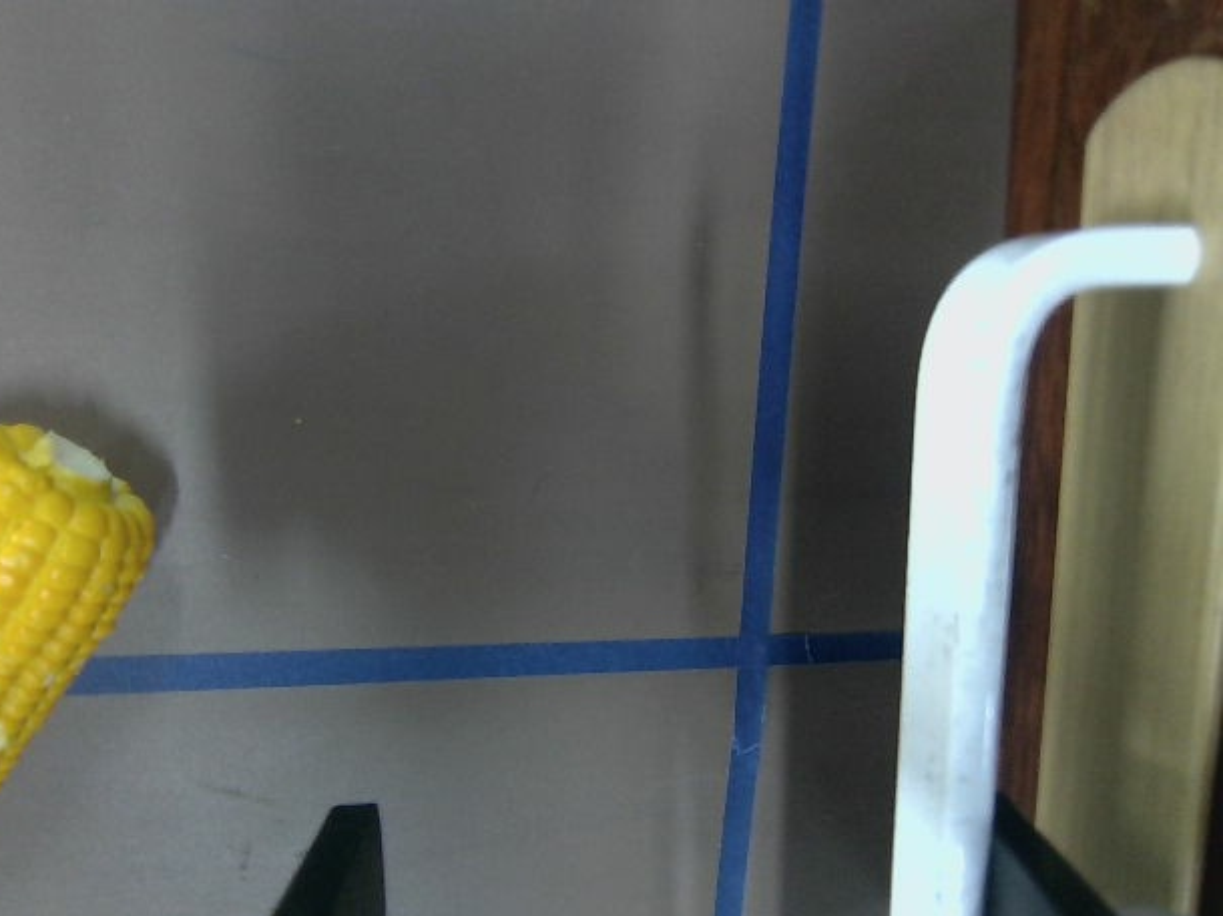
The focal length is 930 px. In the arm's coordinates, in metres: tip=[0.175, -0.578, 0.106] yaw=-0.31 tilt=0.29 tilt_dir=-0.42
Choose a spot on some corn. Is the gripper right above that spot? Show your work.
Corn: pixel (19, 601)
Going straight down, the gripper lands at: (521, 635)
Gap right in the picture: about -0.112 m
Gap up in the picture: about 0.034 m
Picture right, in the arm's axes = (cos(yaw), sin(yaw)) = (cos(-0.31), sin(-0.31)) = (0.952, -0.305)
Picture up, in the arm's axes = (-sin(yaw), cos(yaw)) = (0.305, 0.952)
Move = gap right * picture right + gap up * picture up = -0.112 * (0.952, -0.305) + 0.034 * (0.305, 0.952) = (-0.096, 0.067) m
Target = tip + move = (0.175, -0.578) + (-0.096, 0.067) = (0.079, -0.511) m
Length of the move = sqrt((-0.096)^2 + 0.067^2) = 0.117 m
Lined up (within 0.02 m)? 0.117 >= 0.02, so no
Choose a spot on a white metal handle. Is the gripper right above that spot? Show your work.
White metal handle: pixel (952, 601)
Going straight down, the gripper lands at: (521, 635)
Gap right in the picture: about 0.025 m
Gap up in the picture: about 0.047 m
Picture right, in the arm's axes = (cos(yaw), sin(yaw)) = (cos(-0.31), sin(-0.31)) = (0.952, -0.305)
Picture up, in the arm's axes = (-sin(yaw), cos(yaw)) = (0.305, 0.952)
Move = gap right * picture right + gap up * picture up = 0.025 * (0.952, -0.305) + 0.047 * (0.305, 0.952) = (0.038, 0.037) m
Target = tip + move = (0.175, -0.578) + (0.038, 0.037) = (0.213, -0.541) m
Length of the move = sqrt(0.038^2 + 0.037^2) = 0.053 m
Lined up (within 0.02 m)? 0.053 >= 0.02, so no
